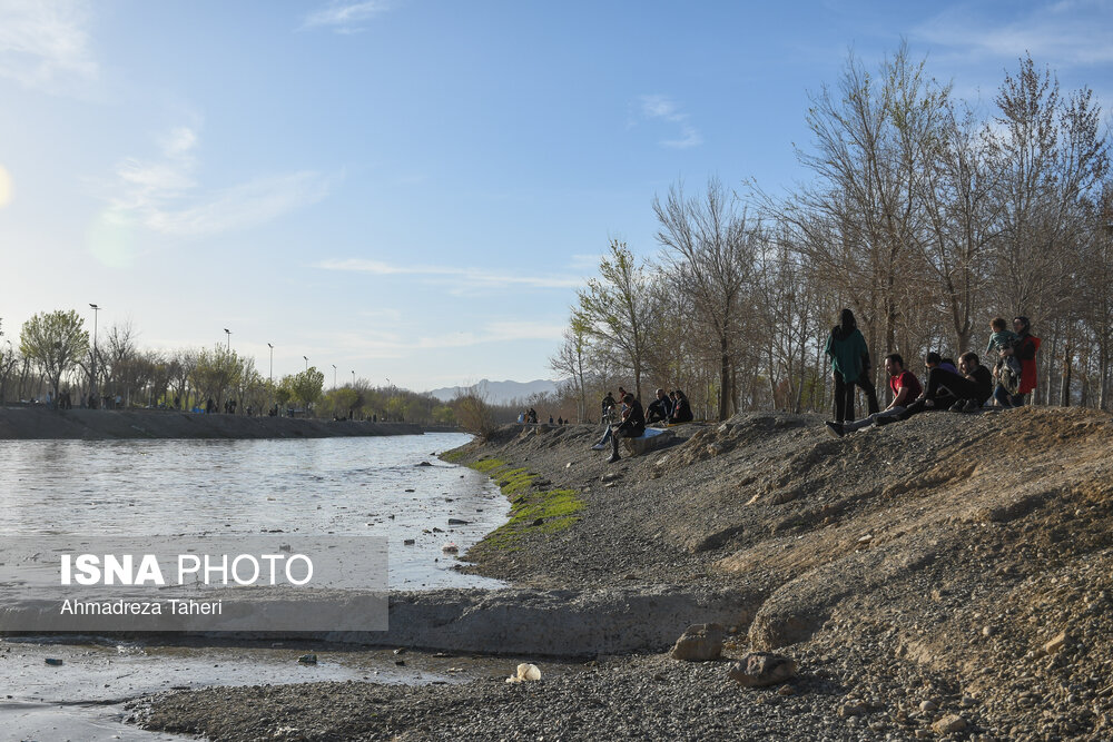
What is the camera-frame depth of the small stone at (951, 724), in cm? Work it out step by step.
Edges: (931, 727), (966, 721)
Physical size across the line of sight ≈ 22.6 cm
Size in the image = √((966 − 931)² + (727 − 721)²) = 36 px
Focal length ≈ 850 px
Distance = focal length × physical size / size in the image = 850 × 22.6 / 36 = 533.6 cm
